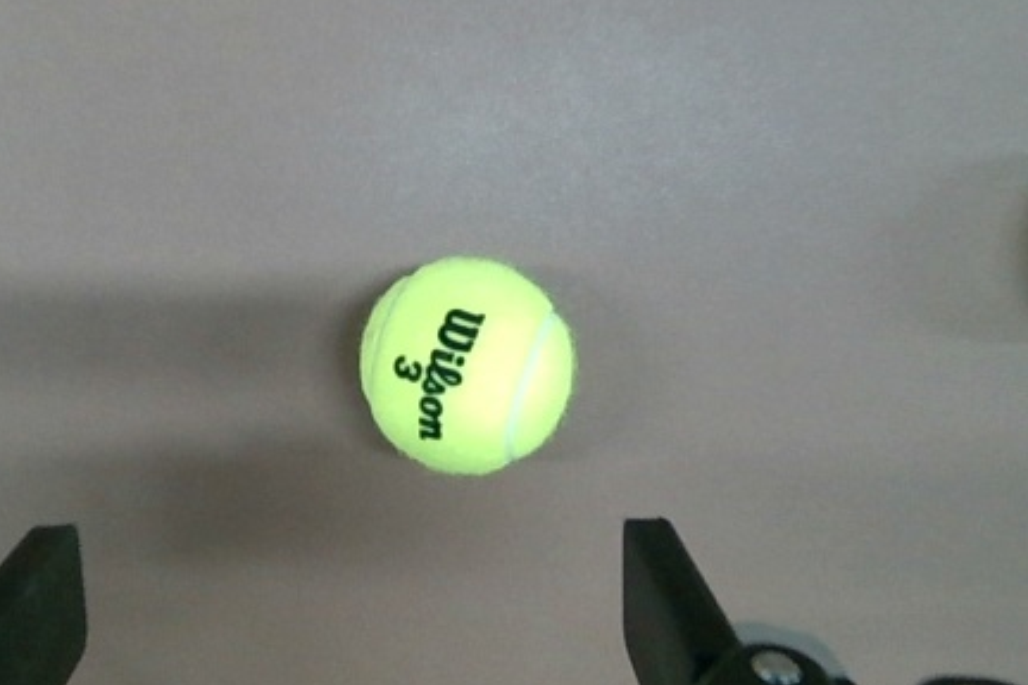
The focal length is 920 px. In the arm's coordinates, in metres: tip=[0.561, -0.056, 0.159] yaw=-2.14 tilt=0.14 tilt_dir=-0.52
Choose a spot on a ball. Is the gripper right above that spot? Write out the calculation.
Ball: pixel (465, 341)
Spot straight below the gripper: (378, 414)
Error right in the picture ~ 0.025 m
Error up in the picture ~ 0.023 m
Picture right, in the arm's axes = (cos(yaw), sin(yaw)) = (cos(-2.14), sin(-2.14)) = (-0.539, -0.842)
Picture up, in the arm's axes = (-sin(yaw), cos(yaw)) = (0.842, -0.539)
Move = error right * picture right + error up * picture up = 0.025 * (-0.539, -0.842) + 0.023 * (0.842, -0.539) = (0.006, -0.033) m
Target = tip + move = (0.561, -0.056) + (0.006, -0.033) = (0.567, -0.089) m
Distance to move = sqrt(0.006**2 + (-0.033)**2) = 0.034 m
Lined up (within 0.02 m)? 0.034 >= 0.02, so no
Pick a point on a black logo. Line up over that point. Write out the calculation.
Black logo: pixel (434, 376)
Spot straight below the gripper: (378, 414)
Error right in the picture ~ 0.017 m
Error up in the picture ~ 0.013 m
Picture right, in the arm's axes = (cos(yaw), sin(yaw)) = (cos(-2.14), sin(-2.14)) = (-0.539, -0.842)
Picture up, in the arm's axes = (-sin(yaw), cos(yaw)) = (0.842, -0.539)
Move = error right * picture right + error up * picture up = 0.017 * (-0.539, -0.842) + 0.013 * (0.842, -0.539) = (0.002, -0.021) m
Target = tip + move = (0.561, -0.056) + (0.002, -0.021) = (0.563, -0.077) m
Distance to move = sqrt(0.002**2 + (-0.021)**2) = 0.021 m
Lined up before the move (within 0.02 m)? 0.021 >= 0.02, so no
